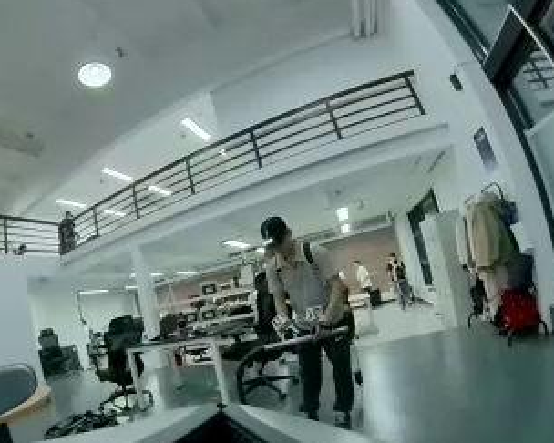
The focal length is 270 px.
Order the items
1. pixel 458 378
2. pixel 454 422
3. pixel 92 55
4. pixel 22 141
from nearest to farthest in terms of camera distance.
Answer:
pixel 454 422 → pixel 458 378 → pixel 92 55 → pixel 22 141

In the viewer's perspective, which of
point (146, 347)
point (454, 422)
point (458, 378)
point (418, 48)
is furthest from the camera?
point (418, 48)

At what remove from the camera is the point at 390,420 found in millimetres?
1536

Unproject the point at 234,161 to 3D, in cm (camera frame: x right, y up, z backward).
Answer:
(-67.1, 98.1, -443.3)

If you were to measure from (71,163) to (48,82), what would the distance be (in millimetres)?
2213

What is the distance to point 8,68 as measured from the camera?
3.317 metres

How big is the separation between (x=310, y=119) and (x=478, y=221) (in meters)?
2.670

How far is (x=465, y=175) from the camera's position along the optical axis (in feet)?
10.790

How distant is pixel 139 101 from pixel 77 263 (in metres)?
3.594

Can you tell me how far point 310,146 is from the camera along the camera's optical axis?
4137 mm

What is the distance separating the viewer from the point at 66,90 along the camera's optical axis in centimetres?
427.5

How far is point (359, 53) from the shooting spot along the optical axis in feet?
13.633

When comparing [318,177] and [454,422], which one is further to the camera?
[318,177]

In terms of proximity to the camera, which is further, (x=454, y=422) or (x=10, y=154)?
(x=10, y=154)

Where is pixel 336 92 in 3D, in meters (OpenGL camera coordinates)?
(0.921, 1.966, -4.145)

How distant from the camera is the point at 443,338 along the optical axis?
2.977 metres

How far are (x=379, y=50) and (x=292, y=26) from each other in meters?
1.455

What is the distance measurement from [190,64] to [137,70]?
1.066m

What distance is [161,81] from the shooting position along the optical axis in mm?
4790

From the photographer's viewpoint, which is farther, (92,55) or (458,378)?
(92,55)

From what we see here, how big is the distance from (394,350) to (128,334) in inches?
123.21

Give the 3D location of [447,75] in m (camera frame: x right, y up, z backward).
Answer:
(1.958, 1.696, -2.886)

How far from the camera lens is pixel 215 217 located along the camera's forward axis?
163.62 inches
